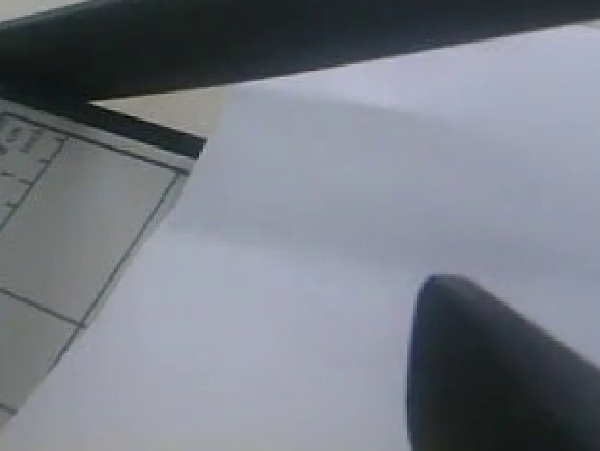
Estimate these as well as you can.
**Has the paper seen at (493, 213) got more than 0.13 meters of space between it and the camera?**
yes

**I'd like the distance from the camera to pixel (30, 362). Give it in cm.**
approximately 19.8 centimeters

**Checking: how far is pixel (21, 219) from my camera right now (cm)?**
approximately 21.9 centimeters

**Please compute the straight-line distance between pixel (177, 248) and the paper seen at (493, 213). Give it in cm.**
approximately 6.6 centimeters

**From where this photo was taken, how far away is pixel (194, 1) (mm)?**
approximately 190 millimeters

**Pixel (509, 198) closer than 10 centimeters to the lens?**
no

